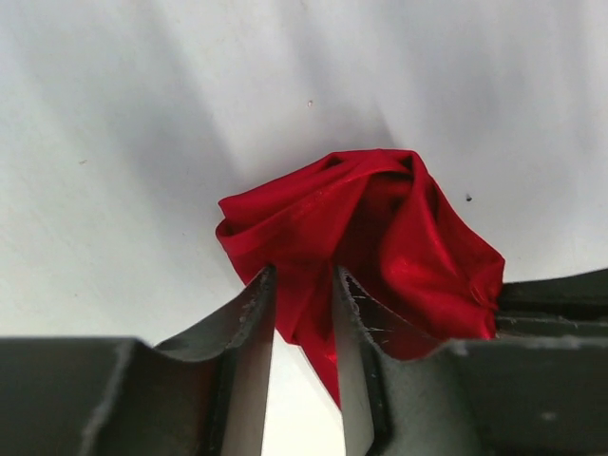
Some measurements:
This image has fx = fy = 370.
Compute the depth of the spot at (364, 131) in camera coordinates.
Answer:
Roughly 0.154 meters from the viewpoint.
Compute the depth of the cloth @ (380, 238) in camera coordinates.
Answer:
Roughly 0.141 meters from the viewpoint.
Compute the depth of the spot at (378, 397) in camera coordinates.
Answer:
Roughly 0.059 meters from the viewpoint.
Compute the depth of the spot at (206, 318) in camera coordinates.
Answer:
Roughly 0.094 meters from the viewpoint.
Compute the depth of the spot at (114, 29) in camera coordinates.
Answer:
Roughly 0.128 meters from the viewpoint.
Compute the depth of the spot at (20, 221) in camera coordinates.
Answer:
Roughly 0.141 meters from the viewpoint.
